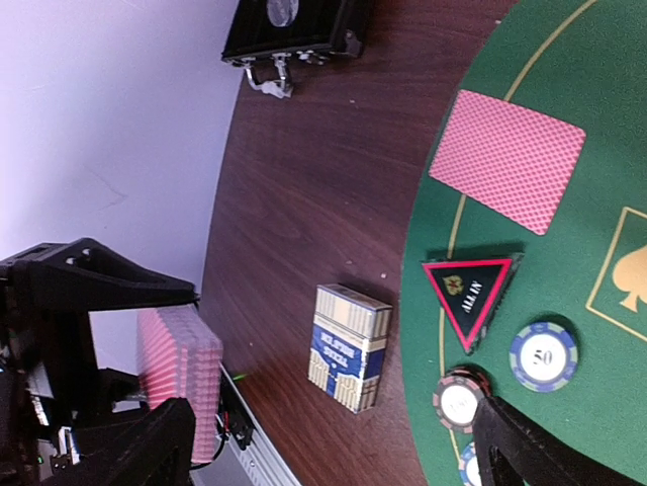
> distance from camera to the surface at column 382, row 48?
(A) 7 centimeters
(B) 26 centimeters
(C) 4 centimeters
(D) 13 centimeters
(B) 26 centimeters
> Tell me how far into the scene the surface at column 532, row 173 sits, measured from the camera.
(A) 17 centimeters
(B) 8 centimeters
(A) 17 centimeters
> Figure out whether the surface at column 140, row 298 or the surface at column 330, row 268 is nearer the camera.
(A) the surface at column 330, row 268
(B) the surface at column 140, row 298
(B) the surface at column 140, row 298
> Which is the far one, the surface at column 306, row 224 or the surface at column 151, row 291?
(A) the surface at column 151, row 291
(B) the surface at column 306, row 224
(B) the surface at column 306, row 224
